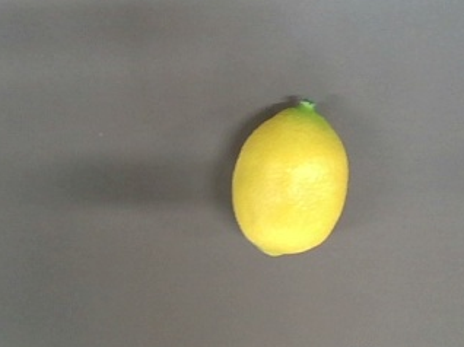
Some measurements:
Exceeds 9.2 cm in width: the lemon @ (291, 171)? No.
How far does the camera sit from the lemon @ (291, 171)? Approximately 11.4 in.
